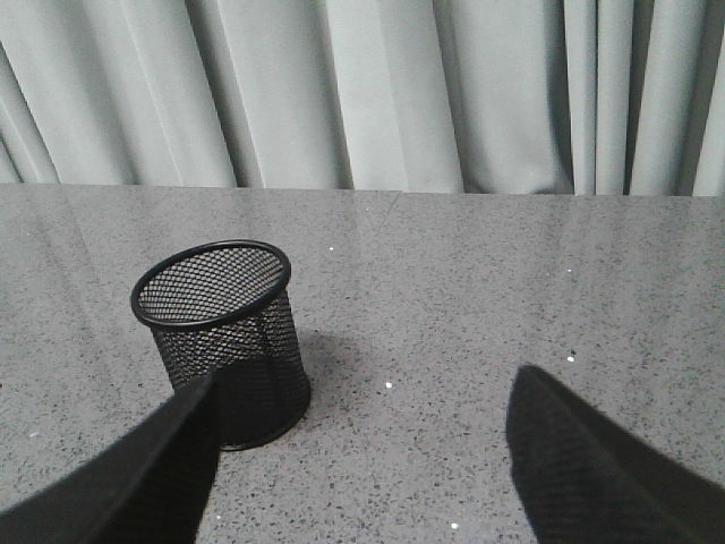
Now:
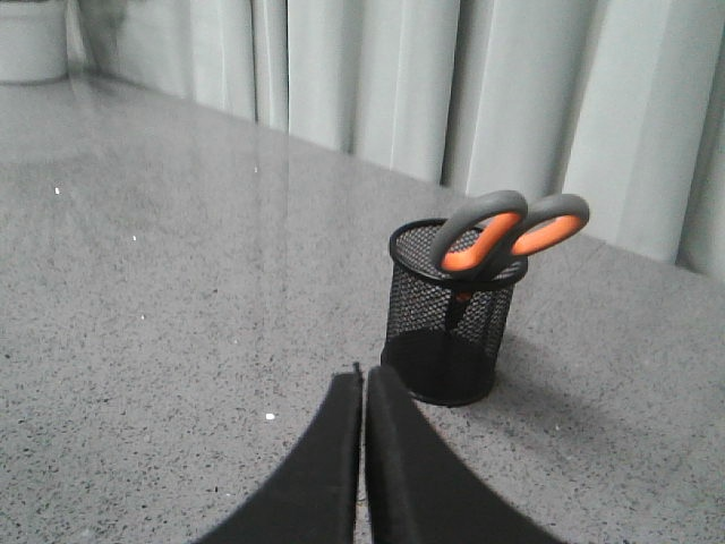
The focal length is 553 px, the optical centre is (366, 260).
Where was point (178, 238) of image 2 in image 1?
out of view
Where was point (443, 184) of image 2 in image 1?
[240, 183]
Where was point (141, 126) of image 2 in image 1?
out of view
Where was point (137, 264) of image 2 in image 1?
out of view
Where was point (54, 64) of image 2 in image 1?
out of view
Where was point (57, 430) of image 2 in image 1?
out of view
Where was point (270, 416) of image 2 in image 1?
hidden
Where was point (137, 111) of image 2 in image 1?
out of view
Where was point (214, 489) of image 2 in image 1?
out of view
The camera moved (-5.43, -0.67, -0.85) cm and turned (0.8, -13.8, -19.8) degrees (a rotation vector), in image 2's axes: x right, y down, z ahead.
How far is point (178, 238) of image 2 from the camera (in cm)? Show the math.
Same point in image 1: out of view, so can't triangulate
Depth by eye: about 53.8 cm
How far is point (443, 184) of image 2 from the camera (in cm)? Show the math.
Same point in image 1: (240, 183)
Lens distortion: small
Corrected for the turn = (240, 183) rotated by (-0.8, 13.8, 19.8) degrees = (404, 177)
Disparity in x = 404 - 443 = -39 px
Pixels from centre = 404 - 366 = 38 px
Depth = (focal length * move right - pixels from centre * move ahead) / disparity = (553 * (-5.43) - 38 * (-0.85)) / (-39) = (-3002.79 - (-32.3)) / (-39) = -2970.49 / (-39) = 76.2 cm
